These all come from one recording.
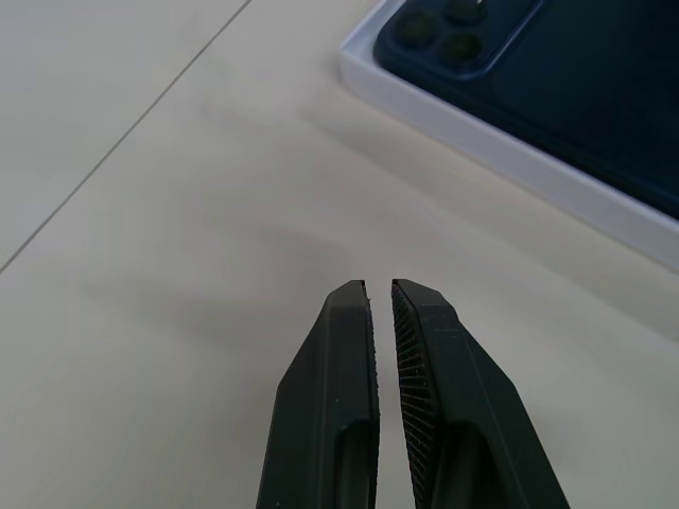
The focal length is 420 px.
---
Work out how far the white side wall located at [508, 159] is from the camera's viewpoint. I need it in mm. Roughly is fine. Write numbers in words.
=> one hundred forty millimetres
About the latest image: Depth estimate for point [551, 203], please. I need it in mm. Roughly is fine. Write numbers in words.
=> one hundred forty-three millimetres
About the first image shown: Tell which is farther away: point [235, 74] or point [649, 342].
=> point [235, 74]
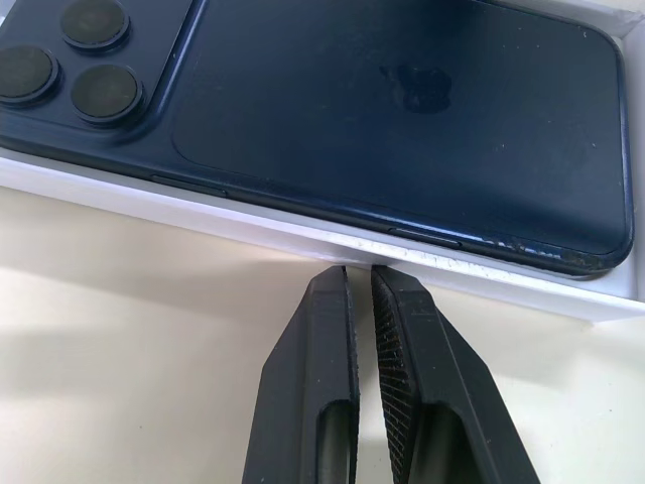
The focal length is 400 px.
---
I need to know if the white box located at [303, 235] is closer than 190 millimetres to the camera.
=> yes
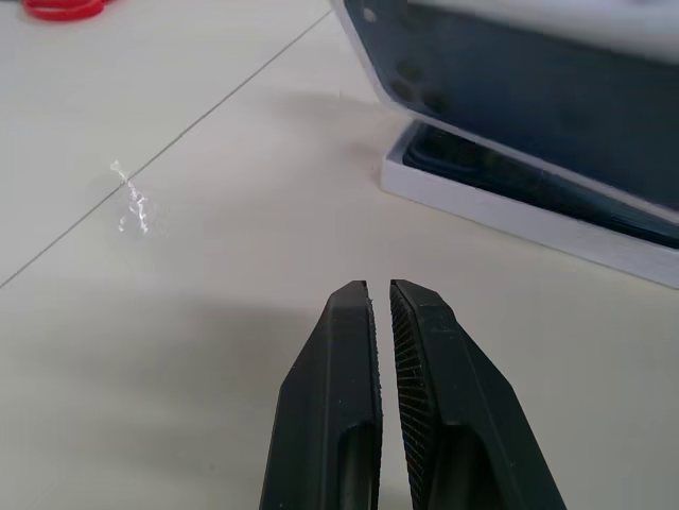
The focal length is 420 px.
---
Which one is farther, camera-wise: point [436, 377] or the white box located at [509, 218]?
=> the white box located at [509, 218]
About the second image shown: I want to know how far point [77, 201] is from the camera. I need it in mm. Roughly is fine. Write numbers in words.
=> ninety-nine millimetres
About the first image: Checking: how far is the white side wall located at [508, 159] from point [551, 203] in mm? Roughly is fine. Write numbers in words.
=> twenty-two millimetres
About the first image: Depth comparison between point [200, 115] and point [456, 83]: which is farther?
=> point [200, 115]
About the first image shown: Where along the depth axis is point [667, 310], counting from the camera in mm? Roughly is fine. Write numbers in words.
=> one hundred twenty-eight millimetres
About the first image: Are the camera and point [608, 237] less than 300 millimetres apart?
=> yes
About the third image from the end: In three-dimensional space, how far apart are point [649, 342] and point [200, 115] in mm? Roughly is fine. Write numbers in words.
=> one hundred eighty-two millimetres
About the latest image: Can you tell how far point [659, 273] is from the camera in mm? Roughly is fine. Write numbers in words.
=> one hundred seventy-three millimetres
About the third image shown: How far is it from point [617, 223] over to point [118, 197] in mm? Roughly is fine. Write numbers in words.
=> two hundred thirty-nine millimetres
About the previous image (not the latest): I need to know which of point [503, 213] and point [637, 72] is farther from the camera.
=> point [637, 72]
